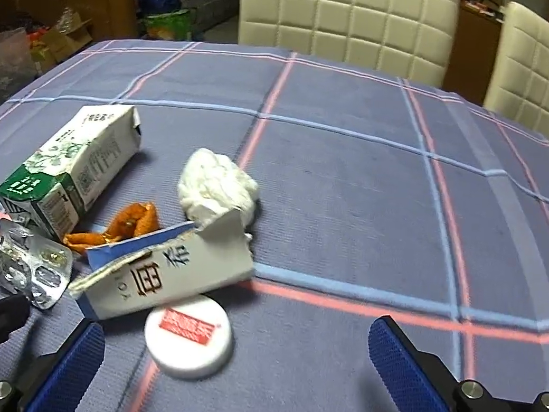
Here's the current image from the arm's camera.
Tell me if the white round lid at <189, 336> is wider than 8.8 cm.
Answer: no
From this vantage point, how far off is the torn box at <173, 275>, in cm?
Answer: It's roughly 13.8 cm from the lens.
